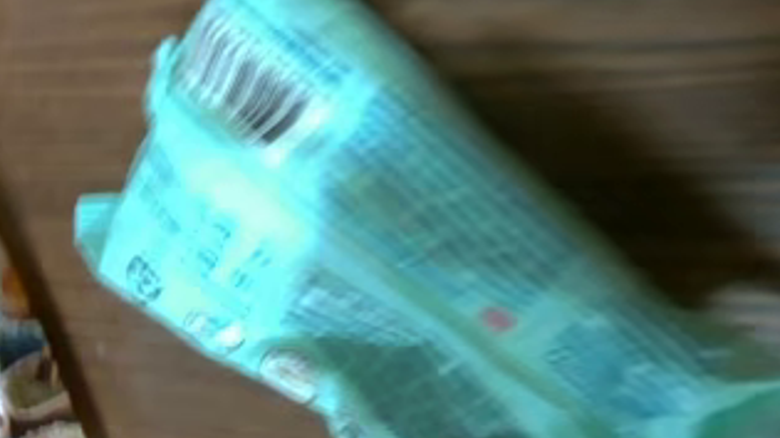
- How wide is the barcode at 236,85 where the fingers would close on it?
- 1.2 centimeters.
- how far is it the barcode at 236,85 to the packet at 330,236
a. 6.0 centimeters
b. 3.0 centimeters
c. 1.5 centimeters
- b.
